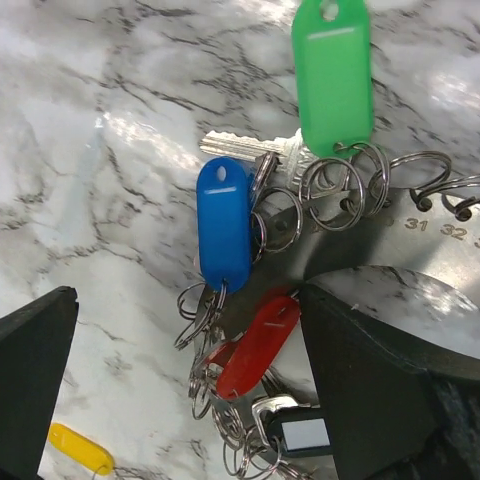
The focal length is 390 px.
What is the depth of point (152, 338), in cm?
18.9
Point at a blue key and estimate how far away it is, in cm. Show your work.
Pixel: (224, 179)
Edges: (224, 157), (224, 281)
Size in the image = 281 - 157 = 124 px
True size ≈ 4.3 cm
Depth = focal length * true size / size in the image = 390 * 4.3 / 124 = 13.5 cm
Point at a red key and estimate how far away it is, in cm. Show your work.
Pixel: (275, 320)
Edges: (241, 338), (273, 358)
Size in the image = sqrt((273 - 241)^2 + (358 - 338)^2) = 38 px
True size ≈ 1.5 cm
Depth = focal length * true size / size in the image = 390 * 1.5 / 38 = 15.4 cm
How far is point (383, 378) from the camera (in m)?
0.08
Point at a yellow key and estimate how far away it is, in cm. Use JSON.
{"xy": [66, 440], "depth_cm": 24.4}
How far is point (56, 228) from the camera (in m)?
0.18
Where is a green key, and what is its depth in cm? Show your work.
Pixel: (331, 47)
Edges: (296, 79), (370, 75)
Size in the image = sqrt((370 - 296)^2 + (79 - 75)^2) = 74 px
True size ≈ 2.1 cm
Depth = focal length * true size / size in the image = 390 * 2.1 / 74 = 11.1 cm
